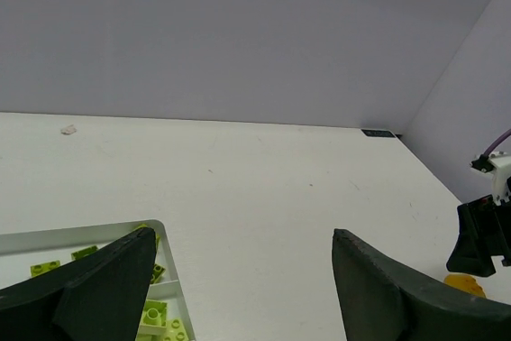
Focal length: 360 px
Which of these is nearer to the robot's fingertips: the white divided tray at pixel column 4, row 258 or the lime green lego at pixel column 176, row 335?
the lime green lego
